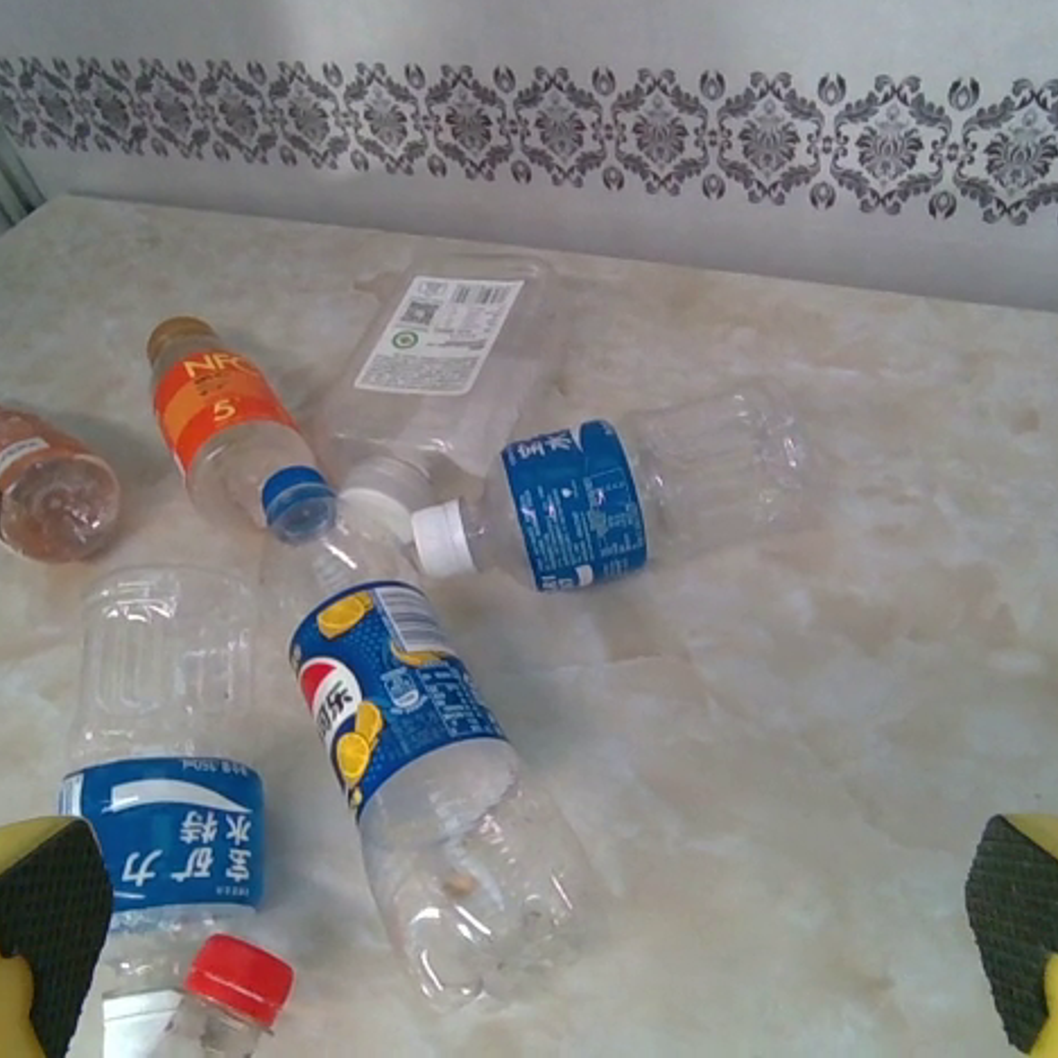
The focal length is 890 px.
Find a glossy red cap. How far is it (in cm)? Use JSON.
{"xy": [243, 977], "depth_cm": 25.8}
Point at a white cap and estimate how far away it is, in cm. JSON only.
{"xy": [441, 548], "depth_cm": 35.5}
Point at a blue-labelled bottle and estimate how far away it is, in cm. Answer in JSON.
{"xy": [593, 503], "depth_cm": 33.7}
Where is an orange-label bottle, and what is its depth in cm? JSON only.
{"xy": [211, 392], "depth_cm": 41.2}
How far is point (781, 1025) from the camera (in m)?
0.264
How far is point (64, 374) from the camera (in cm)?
55.5
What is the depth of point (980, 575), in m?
0.353
